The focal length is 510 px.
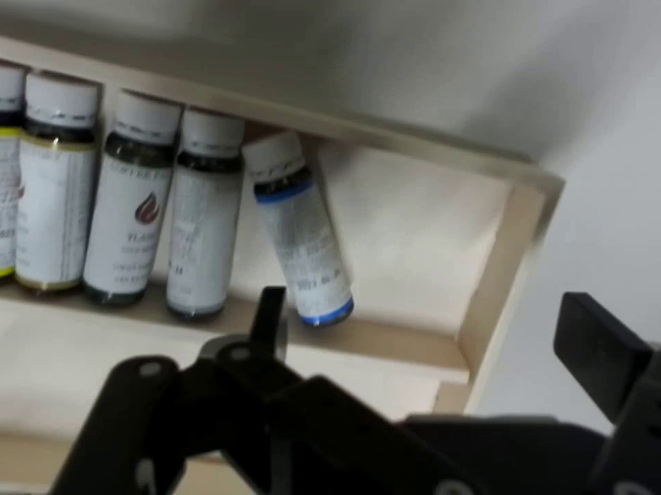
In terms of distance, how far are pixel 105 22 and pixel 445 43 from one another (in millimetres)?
124

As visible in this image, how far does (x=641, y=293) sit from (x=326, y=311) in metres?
0.16

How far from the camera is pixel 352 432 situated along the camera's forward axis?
0.08m

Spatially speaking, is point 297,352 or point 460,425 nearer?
point 460,425

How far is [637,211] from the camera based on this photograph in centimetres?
22.8

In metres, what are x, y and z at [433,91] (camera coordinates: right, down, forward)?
(0.040, -0.061, 0.198)

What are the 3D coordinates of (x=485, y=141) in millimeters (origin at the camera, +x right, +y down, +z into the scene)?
(64, -44, 208)

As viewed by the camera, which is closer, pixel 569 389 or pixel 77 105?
pixel 77 105

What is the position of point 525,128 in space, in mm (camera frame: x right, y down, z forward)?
(80, -49, 208)

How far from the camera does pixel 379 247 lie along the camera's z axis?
0.22 meters

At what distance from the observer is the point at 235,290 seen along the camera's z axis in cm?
21.8

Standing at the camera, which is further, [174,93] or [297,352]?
[297,352]

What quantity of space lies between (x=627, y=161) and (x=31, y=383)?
280 millimetres

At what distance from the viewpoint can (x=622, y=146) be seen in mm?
216

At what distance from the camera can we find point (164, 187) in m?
0.18

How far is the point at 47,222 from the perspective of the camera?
18.1 centimetres

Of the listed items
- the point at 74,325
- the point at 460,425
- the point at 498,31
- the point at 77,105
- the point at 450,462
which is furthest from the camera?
the point at 74,325

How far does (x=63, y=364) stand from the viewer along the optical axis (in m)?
0.22

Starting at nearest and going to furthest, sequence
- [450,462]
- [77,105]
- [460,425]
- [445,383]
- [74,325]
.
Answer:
[450,462], [460,425], [77,105], [74,325], [445,383]

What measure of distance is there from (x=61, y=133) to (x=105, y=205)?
2.8cm

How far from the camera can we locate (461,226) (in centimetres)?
21.8

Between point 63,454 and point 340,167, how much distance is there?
0.606 ft

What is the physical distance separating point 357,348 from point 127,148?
0.12 meters
